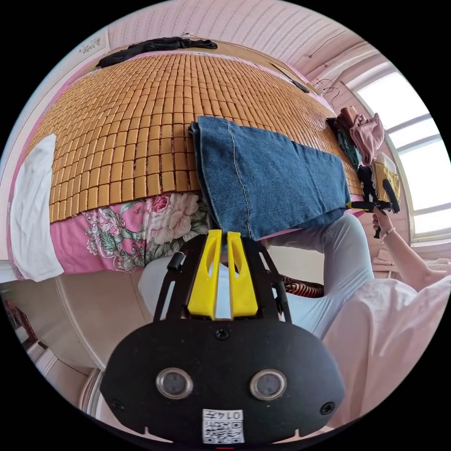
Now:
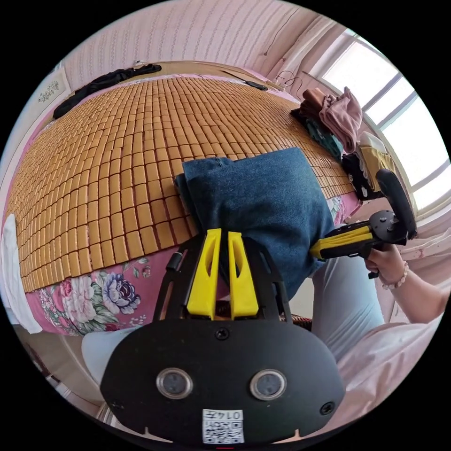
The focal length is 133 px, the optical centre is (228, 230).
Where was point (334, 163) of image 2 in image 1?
[351, 169]
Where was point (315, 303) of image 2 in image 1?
[327, 262]
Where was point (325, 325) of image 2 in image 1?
[336, 274]
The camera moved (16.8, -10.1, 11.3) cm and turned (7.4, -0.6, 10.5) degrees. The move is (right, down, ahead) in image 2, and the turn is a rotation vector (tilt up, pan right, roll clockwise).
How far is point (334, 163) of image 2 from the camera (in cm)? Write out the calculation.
Same point in image 1: (351, 169)
Lens distortion: too large to triangulate
Depth by eye ≈ 49.5 cm
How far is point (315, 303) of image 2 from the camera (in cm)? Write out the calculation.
Same point in image 1: (327, 262)
Lens distortion: too large to triangulate
Depth by eye ≈ 29.7 cm
